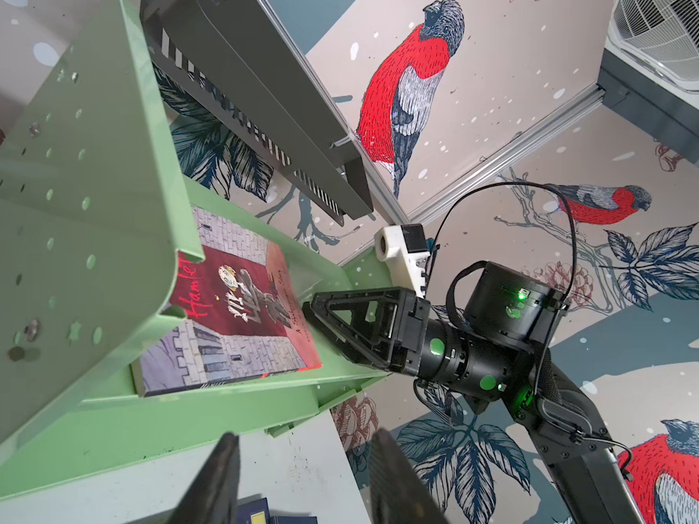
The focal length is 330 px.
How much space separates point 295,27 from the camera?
0.44 metres

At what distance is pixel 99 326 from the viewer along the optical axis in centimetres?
10.6

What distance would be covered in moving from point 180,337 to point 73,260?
0.241 feet

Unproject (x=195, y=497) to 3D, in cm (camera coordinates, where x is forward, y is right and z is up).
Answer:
(6.6, -3.3, -4.7)

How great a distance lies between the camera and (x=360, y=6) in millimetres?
464

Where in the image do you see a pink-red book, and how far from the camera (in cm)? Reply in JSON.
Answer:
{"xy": [233, 316], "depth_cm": 23.4}

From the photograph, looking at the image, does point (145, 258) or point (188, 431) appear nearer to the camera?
point (145, 258)

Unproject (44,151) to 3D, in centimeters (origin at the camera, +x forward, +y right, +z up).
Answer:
(16.0, -17.0, 5.8)

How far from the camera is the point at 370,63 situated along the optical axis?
543 mm

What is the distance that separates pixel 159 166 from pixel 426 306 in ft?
0.81

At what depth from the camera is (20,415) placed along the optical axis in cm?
11.7

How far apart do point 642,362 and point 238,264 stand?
796mm

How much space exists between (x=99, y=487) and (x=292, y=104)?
19.88 inches

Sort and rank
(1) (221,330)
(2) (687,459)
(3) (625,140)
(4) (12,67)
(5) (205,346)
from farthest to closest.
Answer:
(3) (625,140) → (2) (687,459) → (4) (12,67) → (1) (221,330) → (5) (205,346)

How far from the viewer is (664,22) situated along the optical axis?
6.522ft

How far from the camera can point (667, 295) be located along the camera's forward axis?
2.357 ft

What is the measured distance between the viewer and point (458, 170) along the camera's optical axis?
35.58 inches

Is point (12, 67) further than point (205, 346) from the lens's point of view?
Yes
